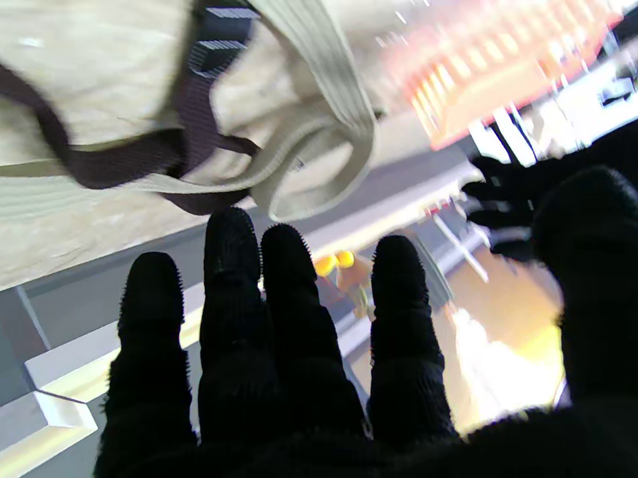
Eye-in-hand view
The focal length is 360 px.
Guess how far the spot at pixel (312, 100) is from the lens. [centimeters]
35.4
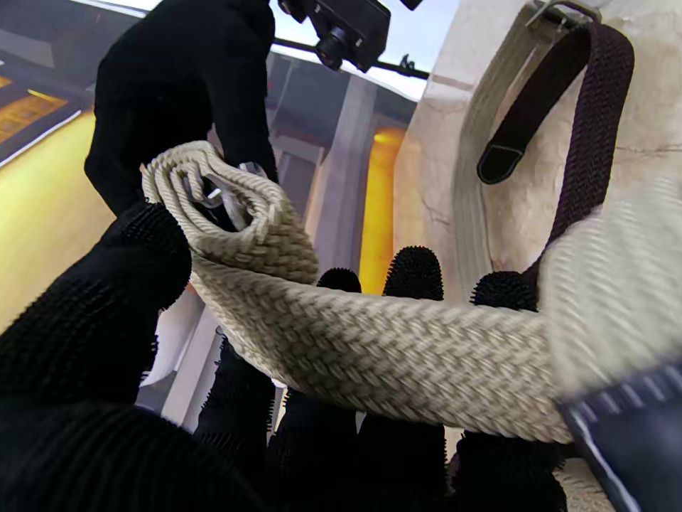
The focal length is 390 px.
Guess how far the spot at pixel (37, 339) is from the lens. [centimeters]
5.5
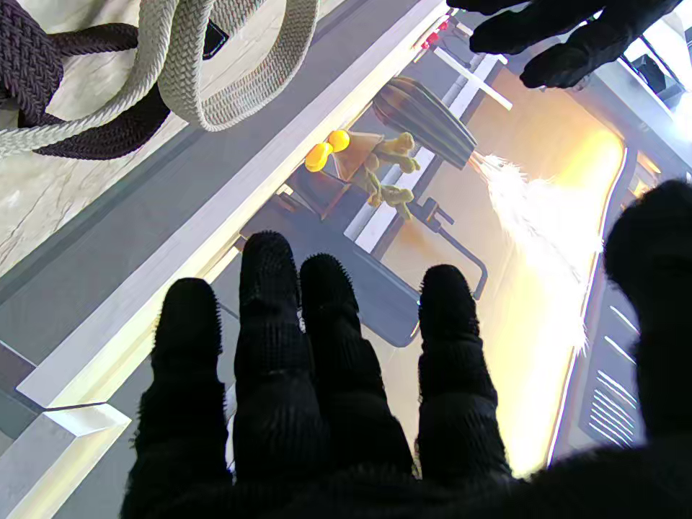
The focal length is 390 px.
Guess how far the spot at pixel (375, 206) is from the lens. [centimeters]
56.7
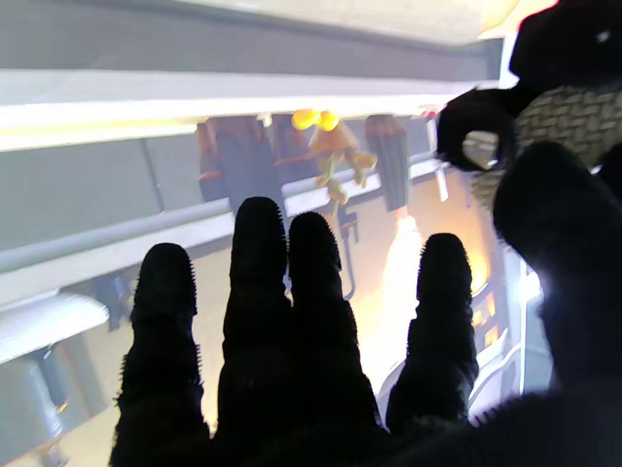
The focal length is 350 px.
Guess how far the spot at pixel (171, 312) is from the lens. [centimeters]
11.0
